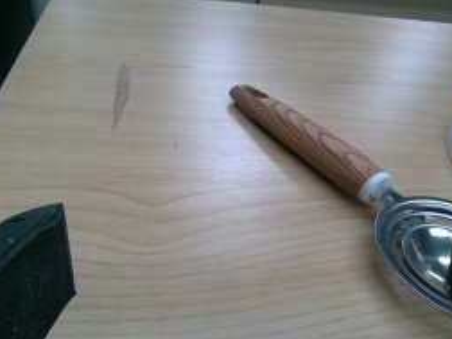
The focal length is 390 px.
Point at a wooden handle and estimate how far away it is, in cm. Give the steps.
Position in the image: (309, 140)
Endpoints: (295, 151), (315, 123)
Size in the image = √((315 - 295)² + (151 - 123)²) = 34 px
Real size ≈ 1.8 cm
Depth = focal length · real size / size in the image = 390 · 1.8 / 34 = 20.6 cm
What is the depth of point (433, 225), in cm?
17.6
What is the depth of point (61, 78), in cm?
25.9
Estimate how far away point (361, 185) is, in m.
0.186
